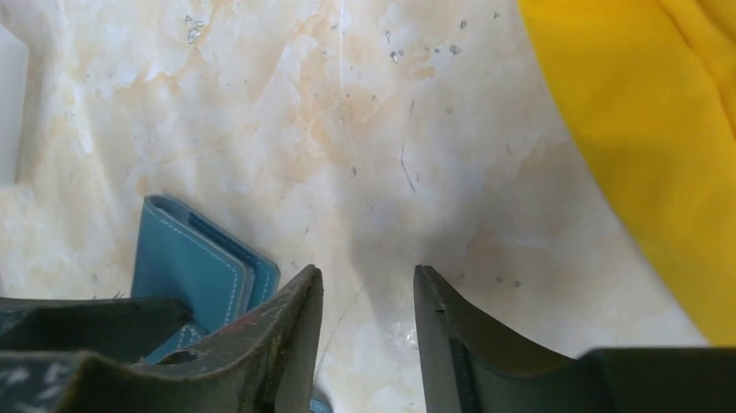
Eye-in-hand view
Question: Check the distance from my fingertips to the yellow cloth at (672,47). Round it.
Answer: Straight-line range from the fingertips to the yellow cloth at (672,47): 10 centimetres.

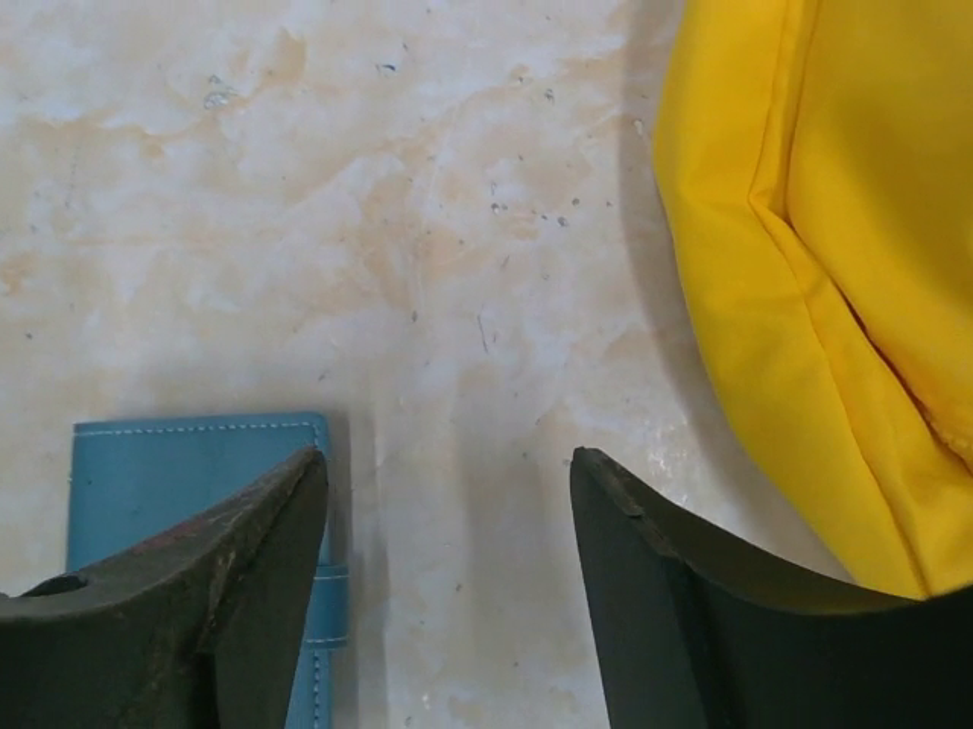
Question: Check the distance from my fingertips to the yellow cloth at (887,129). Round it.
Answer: Straight-line range from the fingertips to the yellow cloth at (887,129): 12 centimetres.

